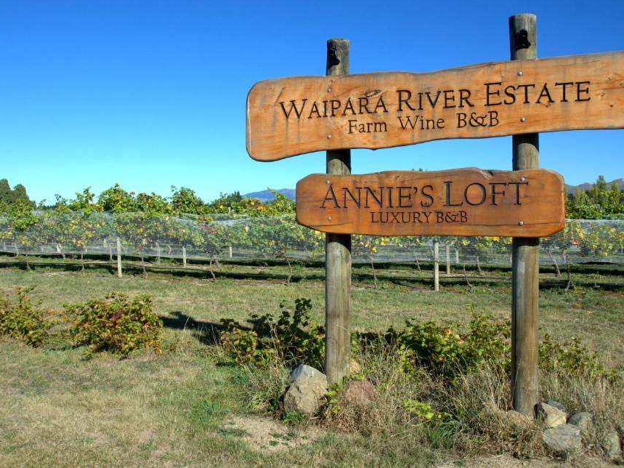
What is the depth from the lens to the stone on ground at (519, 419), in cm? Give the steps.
Edge pixels: (505, 413), (532, 424)
Physical span across the line of sight ≈ 20.2 cm
Apparent span = √((532 − 505)² + (424 − 413)²) = 29 px
Focal length ≈ 560 px
Distance from the camera = focal length × physical span / apparent span = 560 × 20.2 / 29 = 390.1 cm
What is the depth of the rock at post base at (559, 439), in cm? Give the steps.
Edge pixels: (541, 438), (581, 438)
Physical span across the line of sight ≈ 26.7 cm
Apparent span = 581 − 541 = 40 px
Distance from the camera = focal length × physical span / apparent span = 560 × 26.7 / 40 = 373.8 cm
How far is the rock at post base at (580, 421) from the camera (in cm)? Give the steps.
Edge pixels: (569, 416), (589, 427)
Physical span across the line of sight ≈ 15.5 cm
Apparent span = √((589 − 569)² + (427 − 416)²) = 23 px
Distance from the camera = focal length × physical span / apparent span = 560 × 15.5 / 23 = 377.4 cm
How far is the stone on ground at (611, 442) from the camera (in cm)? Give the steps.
Edge pixels: (609, 429), (613, 459)
Physical span across the line of sight ≈ 19.6 cm
Apparent span = √((613 − 609)² + (459 − 429)²) = 30 px
Distance from the camera = focal length × physical span / apparent span = 560 × 19.6 / 30 = 365.9 cm
